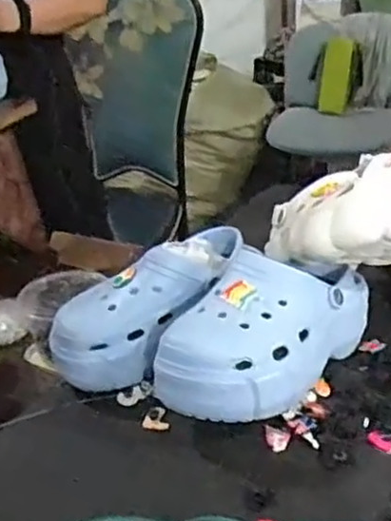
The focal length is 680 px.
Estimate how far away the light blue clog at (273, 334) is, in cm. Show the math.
Endpoints: (159, 338), (362, 337)
Real span ≈ 19.5 cm
Apparent span = √((362 - 159)² + (338 - 337)²) = 203 px
Distance from the camera = focal length · real span / apparent span = 680 · 19.5 / 203 = 65.3 cm
